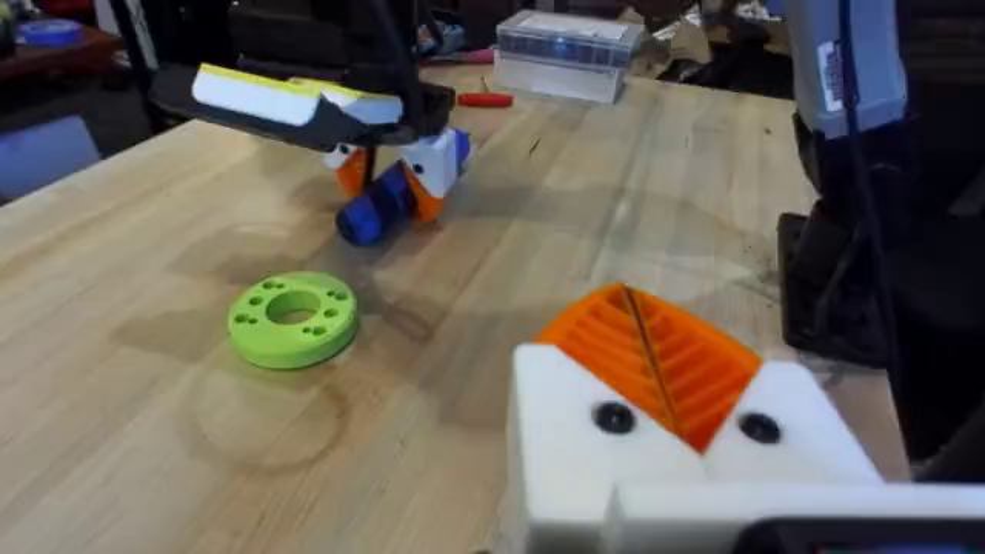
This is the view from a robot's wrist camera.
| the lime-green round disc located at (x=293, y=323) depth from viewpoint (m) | 0.412 |
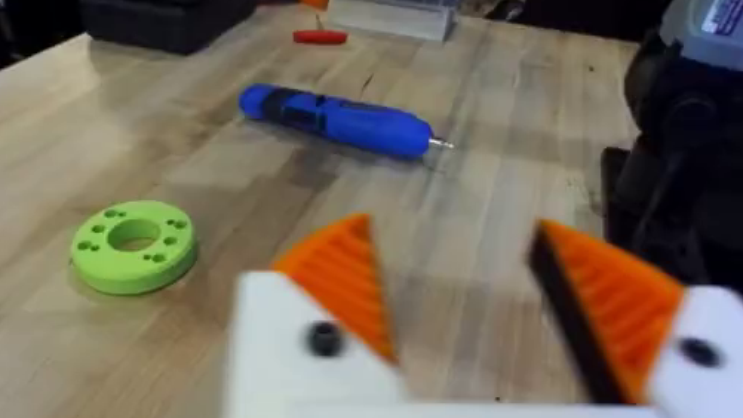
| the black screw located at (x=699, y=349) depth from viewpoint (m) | 0.106 |
